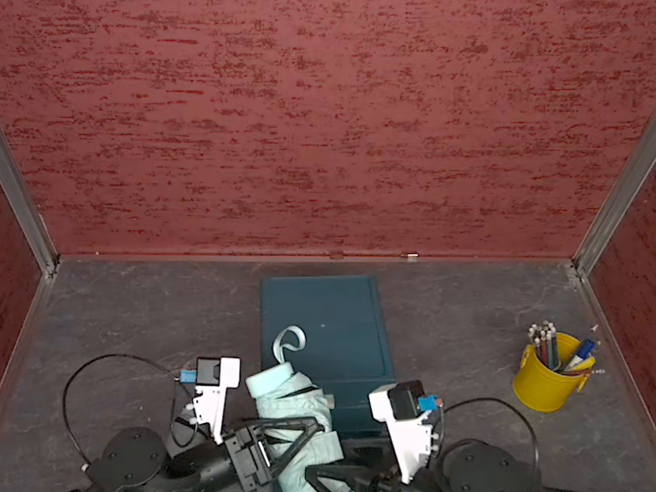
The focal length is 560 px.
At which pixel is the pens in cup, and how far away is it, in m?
(544, 335), 0.894 m
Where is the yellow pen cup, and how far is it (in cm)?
(567, 345), 97.7 cm
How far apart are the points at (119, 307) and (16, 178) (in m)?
0.313
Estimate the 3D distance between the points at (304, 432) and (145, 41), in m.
0.678
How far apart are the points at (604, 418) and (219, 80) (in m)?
0.893
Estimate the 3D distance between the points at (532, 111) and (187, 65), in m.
0.607
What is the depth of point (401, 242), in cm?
123.3
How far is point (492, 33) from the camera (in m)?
0.884
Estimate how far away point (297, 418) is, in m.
0.608
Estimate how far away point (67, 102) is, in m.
0.981
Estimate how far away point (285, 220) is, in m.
1.186
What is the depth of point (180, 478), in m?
0.568
